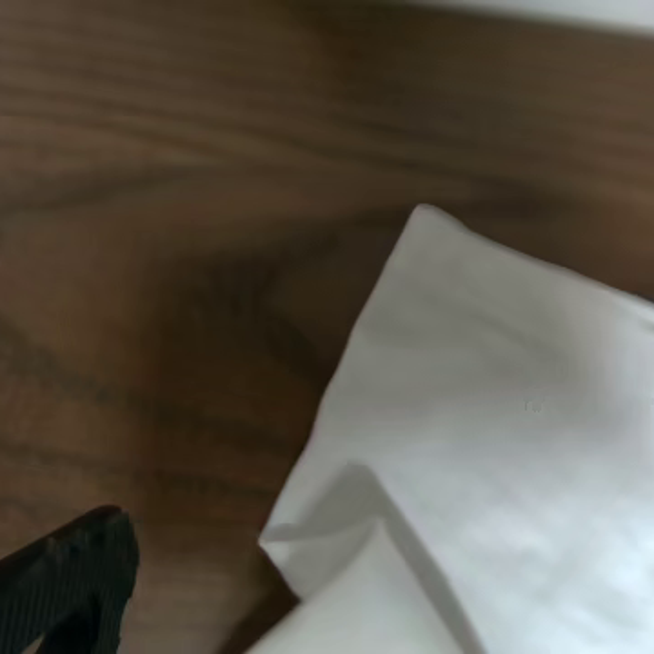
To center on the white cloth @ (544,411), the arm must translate right.
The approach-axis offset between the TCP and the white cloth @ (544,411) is 7.2cm.
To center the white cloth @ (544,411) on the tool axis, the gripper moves 3.9cm right and 2.4cm down.
